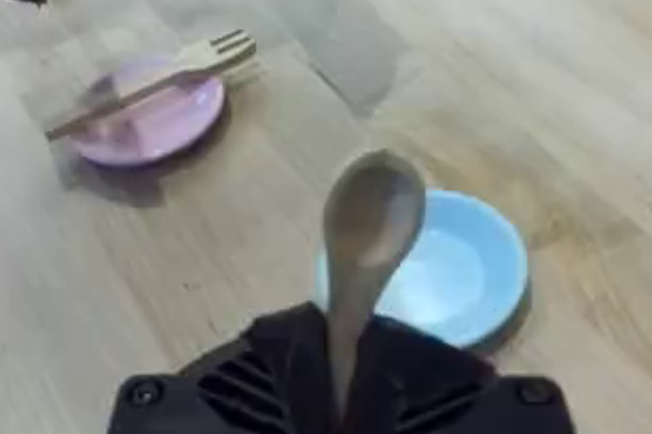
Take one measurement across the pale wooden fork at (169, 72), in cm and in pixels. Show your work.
Actual span ≈ 10.4 cm
Endpoints: (58, 119), (252, 38)
Span in pixels = √((252 - 58)² + (119 - 38)²) = 210 px
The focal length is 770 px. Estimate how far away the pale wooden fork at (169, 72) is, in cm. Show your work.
Depth = focal length × actual span / span in pixels = 770 × 10.4 / 210 = 38.1 cm
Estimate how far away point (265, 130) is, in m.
0.375
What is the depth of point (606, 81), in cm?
35.9
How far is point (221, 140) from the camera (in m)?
0.374
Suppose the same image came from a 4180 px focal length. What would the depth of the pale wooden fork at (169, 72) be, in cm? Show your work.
Depth = focal length × actual span / span in pixels = 4180 × 10.4 / 210 = 207.0 cm
